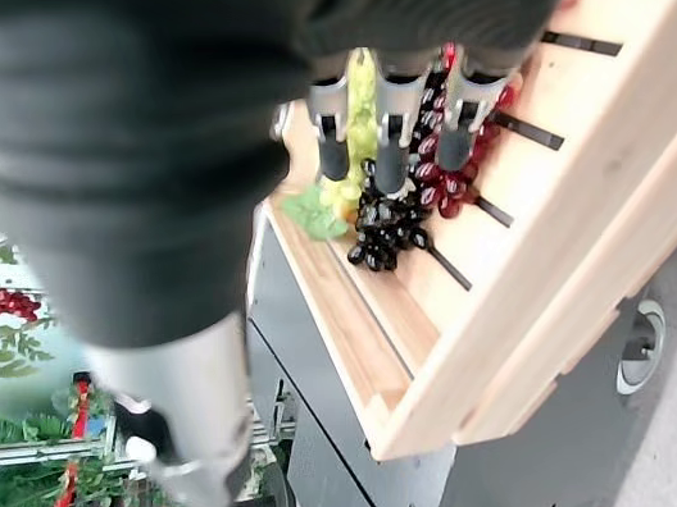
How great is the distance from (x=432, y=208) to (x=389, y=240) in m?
0.046

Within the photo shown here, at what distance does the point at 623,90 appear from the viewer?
139mm

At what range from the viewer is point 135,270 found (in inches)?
2.22

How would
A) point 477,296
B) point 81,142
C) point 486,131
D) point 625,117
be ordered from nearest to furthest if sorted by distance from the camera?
point 81,142 < point 625,117 < point 477,296 < point 486,131

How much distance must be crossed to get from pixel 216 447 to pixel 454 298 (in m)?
0.251

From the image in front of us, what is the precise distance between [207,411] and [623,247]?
0.654 feet

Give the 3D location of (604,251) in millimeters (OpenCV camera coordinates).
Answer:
(122, -1, 188)

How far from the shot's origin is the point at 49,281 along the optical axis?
58mm

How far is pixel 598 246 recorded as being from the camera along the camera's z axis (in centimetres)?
18.6

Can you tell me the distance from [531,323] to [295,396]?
649 mm

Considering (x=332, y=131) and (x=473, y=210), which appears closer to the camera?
(x=332, y=131)

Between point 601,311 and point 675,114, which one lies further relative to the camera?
point 601,311

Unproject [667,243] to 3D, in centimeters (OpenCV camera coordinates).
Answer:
(16.4, -0.5, 20.3)

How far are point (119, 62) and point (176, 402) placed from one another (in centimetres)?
5.3

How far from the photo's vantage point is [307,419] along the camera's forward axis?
0.733m

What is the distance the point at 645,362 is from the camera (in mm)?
664

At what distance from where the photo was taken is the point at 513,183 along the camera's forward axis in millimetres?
269

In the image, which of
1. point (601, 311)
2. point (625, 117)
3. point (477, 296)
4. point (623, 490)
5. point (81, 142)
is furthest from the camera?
point (623, 490)

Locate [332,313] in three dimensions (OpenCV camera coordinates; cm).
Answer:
(-0.5, 4.7, 31.8)

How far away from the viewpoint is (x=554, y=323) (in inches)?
8.15

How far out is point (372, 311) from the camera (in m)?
0.327

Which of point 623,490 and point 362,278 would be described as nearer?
point 362,278

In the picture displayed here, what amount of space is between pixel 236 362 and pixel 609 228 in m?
0.179
